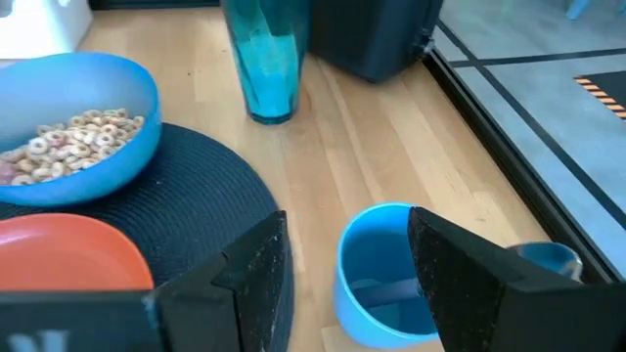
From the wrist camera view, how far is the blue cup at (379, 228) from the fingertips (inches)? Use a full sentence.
The blue cup at (379, 228) sits 4.3 inches from the gripper's fingertips.
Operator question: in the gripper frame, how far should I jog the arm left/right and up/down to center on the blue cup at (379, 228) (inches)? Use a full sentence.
The in-plane displacement from the gripper axis to the blue cup at (379, 228) amounts to 1.3 inches to the right and 2.1 inches down.
